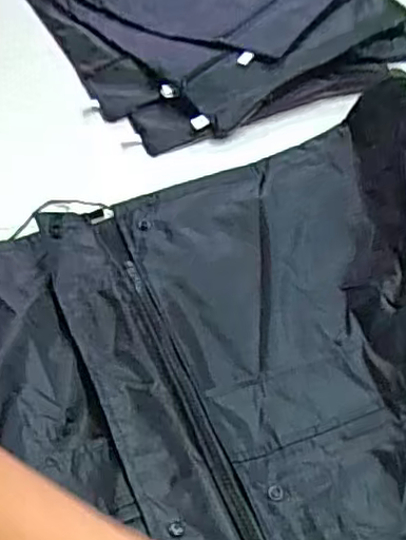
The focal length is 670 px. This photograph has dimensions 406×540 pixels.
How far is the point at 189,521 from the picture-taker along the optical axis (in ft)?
1.356

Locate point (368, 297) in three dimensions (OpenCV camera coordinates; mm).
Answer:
(128, 24, 524)

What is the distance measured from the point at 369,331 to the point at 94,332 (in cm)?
20.9

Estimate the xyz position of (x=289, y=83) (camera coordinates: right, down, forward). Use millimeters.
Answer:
(81, -173, 669)

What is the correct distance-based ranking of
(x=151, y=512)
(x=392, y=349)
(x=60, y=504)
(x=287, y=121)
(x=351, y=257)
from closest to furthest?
(x=60, y=504) < (x=151, y=512) < (x=392, y=349) < (x=351, y=257) < (x=287, y=121)

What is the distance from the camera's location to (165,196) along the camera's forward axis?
0.596 metres

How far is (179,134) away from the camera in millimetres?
644

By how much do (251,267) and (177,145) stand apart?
0.530 ft

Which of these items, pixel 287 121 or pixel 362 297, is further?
pixel 287 121

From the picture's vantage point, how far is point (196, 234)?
0.573 metres

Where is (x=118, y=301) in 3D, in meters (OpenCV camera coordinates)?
(-0.065, 0.025, 0.510)

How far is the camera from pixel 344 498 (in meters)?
0.432

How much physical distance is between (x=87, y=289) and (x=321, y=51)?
1.186 ft

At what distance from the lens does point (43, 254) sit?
53.6cm

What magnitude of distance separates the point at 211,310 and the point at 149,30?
353mm

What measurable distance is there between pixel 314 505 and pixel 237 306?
0.540 ft

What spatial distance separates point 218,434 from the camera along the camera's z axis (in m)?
0.456

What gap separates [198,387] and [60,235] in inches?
6.73

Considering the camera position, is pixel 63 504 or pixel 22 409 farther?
pixel 22 409

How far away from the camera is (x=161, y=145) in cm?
64.5

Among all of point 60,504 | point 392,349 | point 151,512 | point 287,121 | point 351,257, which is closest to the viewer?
point 60,504

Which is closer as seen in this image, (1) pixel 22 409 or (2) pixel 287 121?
(1) pixel 22 409

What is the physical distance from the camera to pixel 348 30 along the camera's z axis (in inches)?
28.60
